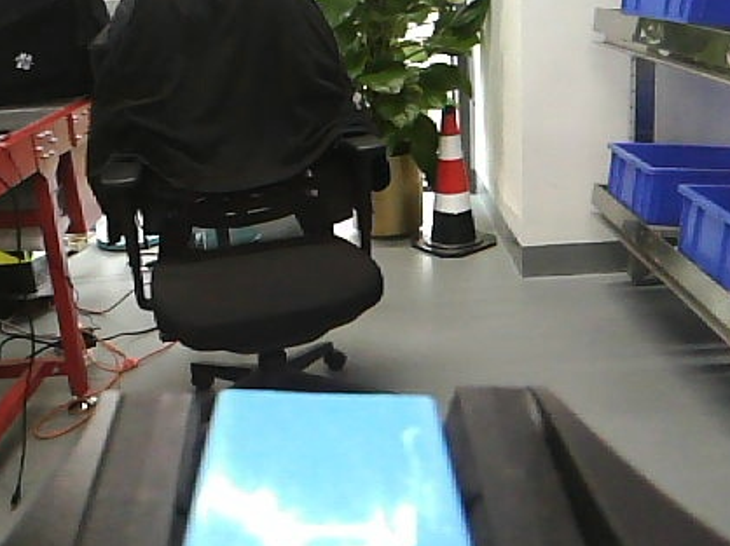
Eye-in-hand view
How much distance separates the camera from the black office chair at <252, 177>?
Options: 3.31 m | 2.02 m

2.02 m

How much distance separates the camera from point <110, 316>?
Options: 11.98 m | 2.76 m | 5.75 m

2.76 m

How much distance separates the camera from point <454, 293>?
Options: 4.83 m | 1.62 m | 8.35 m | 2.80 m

2.80 m

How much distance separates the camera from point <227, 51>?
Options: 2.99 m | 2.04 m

2.04 m

